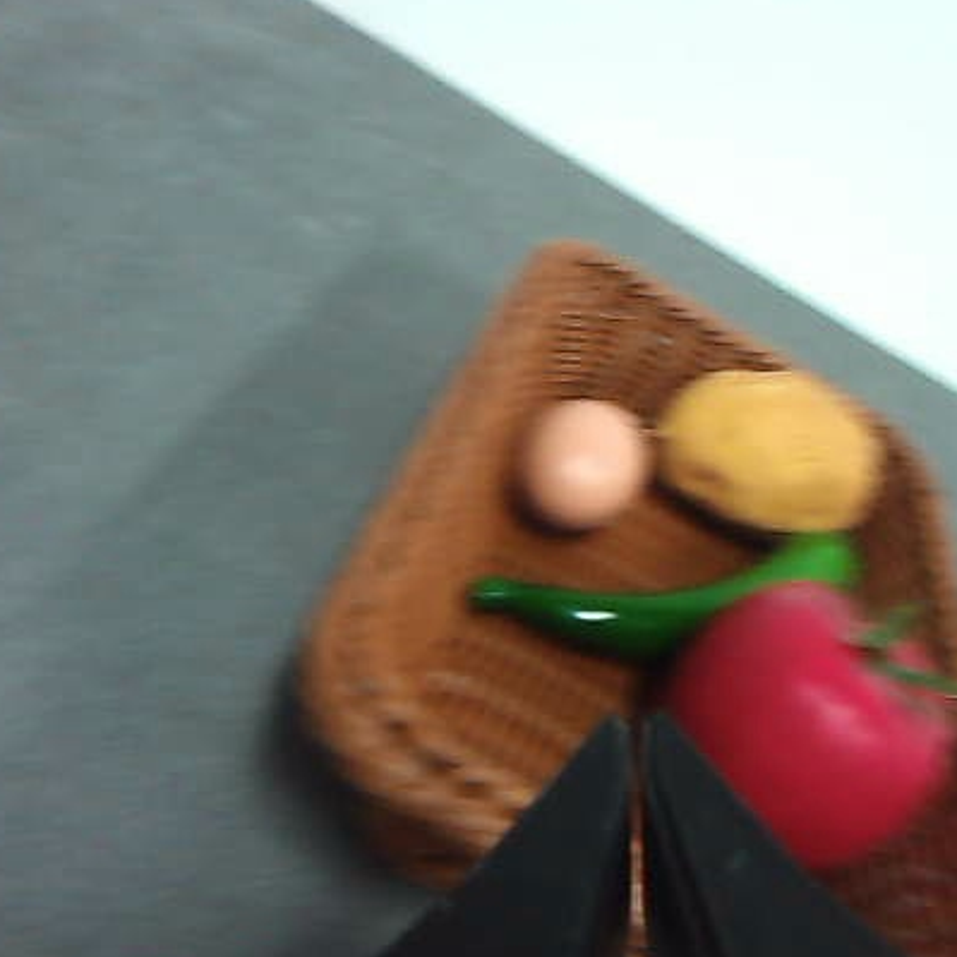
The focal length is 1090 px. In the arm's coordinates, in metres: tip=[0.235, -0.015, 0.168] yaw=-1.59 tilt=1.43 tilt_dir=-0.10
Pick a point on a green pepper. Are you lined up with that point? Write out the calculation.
Green pepper: pixel (655, 610)
Spot straight below the gripper: below the picture
Gap right in the picture ≈ 0.060 m
Gap up in the picture ≈ 0.183 m
Picture right, in the arm's axes = (cos(yaw), sin(yaw)) = (cos(-1.59), sin(-1.59)) = (-0.019, -1.000)
Picture up, in the arm's axes = (-sin(yaw), cos(yaw)) = (1.000, -0.019)
Move = gap right * picture right + gap up * picture up = 0.060 * (-0.019, -1.000) + 0.183 * (1.000, -0.019) = (0.182, -0.063) m
Goal = tip + move = (0.235, -0.015) + (0.182, -0.063) = (0.417, -0.078) m
Length of the move = sqrt(0.182^2 + (-0.063)^2) = 0.193 m
Lined up (within 0.02 m)? 0.193 >= 0.02, so no
